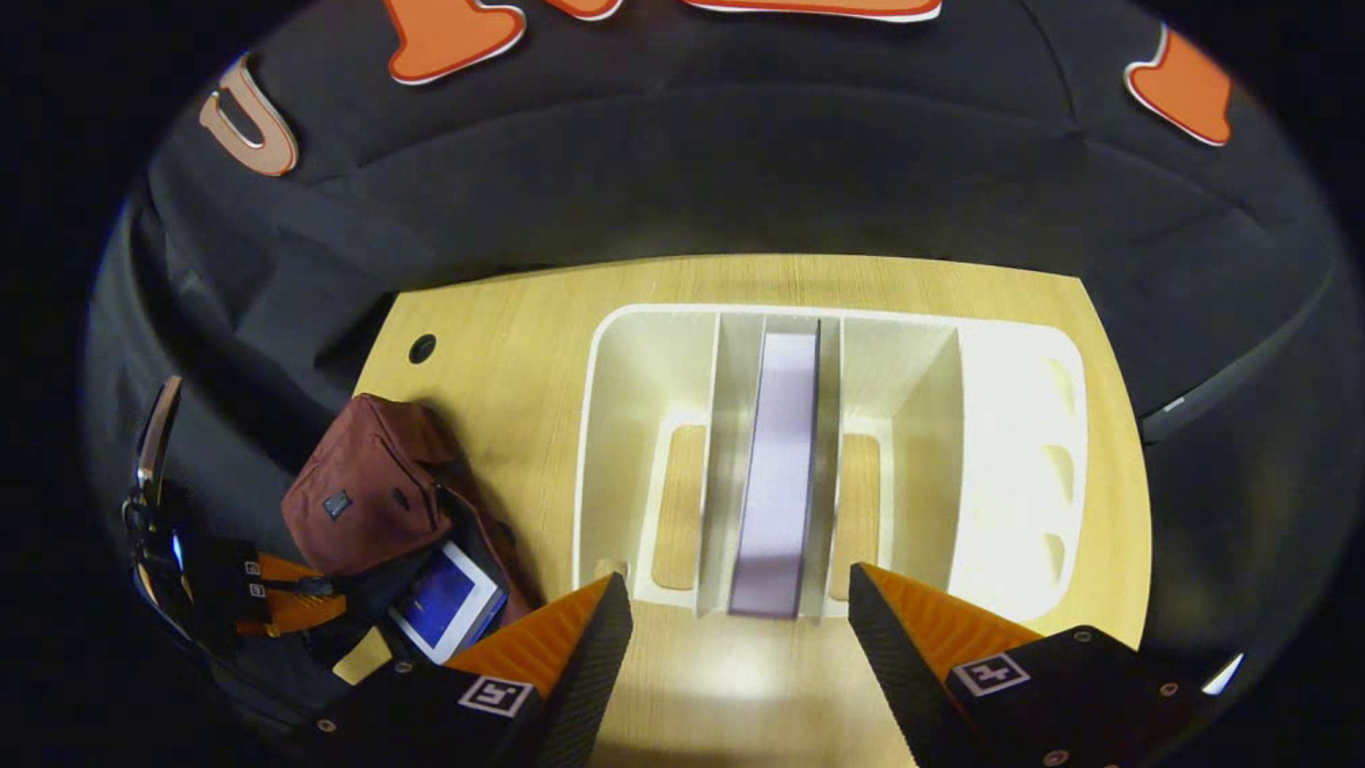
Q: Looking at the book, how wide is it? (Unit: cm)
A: About 2.8 centimeters
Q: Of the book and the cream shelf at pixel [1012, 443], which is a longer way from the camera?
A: The cream shelf
